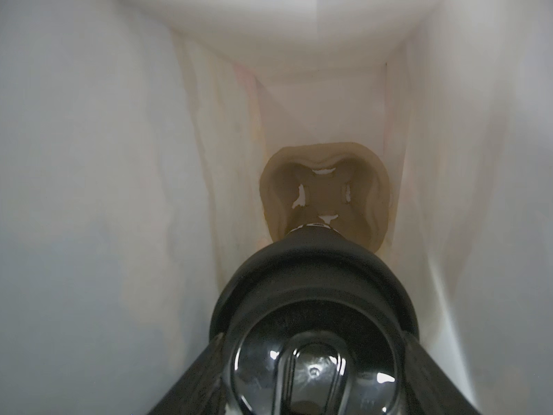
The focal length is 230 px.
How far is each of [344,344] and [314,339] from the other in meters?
0.010

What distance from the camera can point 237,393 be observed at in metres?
0.083

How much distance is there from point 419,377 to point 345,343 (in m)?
0.024

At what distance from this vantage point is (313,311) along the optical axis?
75mm

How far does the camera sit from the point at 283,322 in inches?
3.00

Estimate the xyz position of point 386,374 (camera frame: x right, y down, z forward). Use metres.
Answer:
(0.038, 0.054, 0.074)

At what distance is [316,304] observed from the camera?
7.4 centimetres

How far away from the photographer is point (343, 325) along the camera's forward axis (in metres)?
0.074

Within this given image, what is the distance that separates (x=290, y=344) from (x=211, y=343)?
0.092ft

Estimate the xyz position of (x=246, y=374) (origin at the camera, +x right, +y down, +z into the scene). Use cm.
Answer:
(-1.0, 5.5, 8.1)

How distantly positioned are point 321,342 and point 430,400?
0.033 m

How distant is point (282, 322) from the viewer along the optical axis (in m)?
0.076

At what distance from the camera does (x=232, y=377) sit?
0.082 metres

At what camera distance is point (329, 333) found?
0.075 metres

